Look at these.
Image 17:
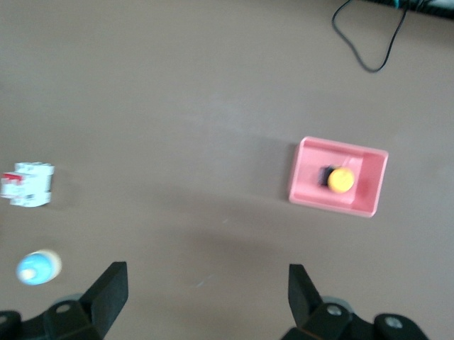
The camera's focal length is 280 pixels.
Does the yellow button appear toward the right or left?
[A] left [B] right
B
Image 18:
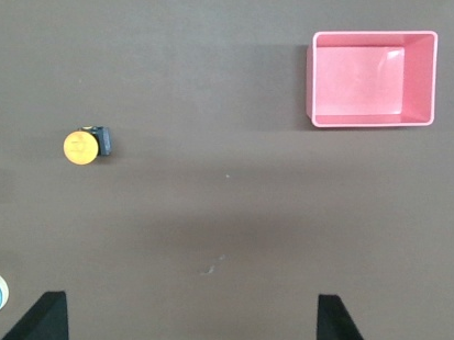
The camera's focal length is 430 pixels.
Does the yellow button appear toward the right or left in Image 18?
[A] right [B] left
B
